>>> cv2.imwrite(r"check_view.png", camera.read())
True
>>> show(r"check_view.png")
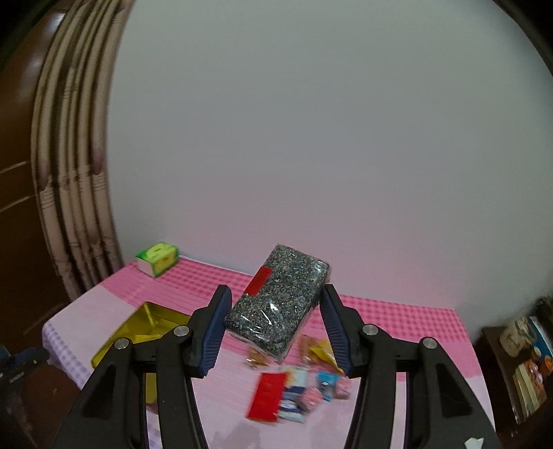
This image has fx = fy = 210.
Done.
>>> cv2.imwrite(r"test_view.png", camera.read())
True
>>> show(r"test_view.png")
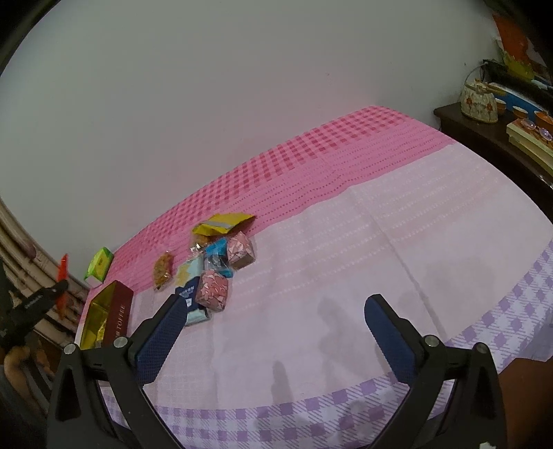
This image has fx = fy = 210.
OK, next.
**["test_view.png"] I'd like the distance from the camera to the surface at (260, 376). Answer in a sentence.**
Along the camera's viewing axis, the surface at (260, 376) is 18.4 cm out.

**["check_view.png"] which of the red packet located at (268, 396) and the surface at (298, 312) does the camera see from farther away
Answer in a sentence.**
Of the two, the red packet located at (268, 396) and the surface at (298, 312), the farther is the red packet located at (268, 396).

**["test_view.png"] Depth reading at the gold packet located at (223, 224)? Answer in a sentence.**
Looking through the camera, the gold packet located at (223, 224) is about 33.8 cm away.

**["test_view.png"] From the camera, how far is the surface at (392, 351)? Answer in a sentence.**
The depth of the surface at (392, 351) is 6.9 cm.

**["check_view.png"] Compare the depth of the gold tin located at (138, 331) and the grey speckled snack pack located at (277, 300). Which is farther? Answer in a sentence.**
Seen from the camera, of the gold tin located at (138, 331) and the grey speckled snack pack located at (277, 300) the further one is the gold tin.

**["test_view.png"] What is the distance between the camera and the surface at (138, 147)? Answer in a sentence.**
Measured from the camera, the surface at (138, 147) is 46.0 cm away.

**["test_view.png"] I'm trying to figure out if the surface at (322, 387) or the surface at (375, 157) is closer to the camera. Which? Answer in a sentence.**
Of the surface at (322, 387) and the surface at (375, 157), nearest the camera position is the surface at (322, 387).

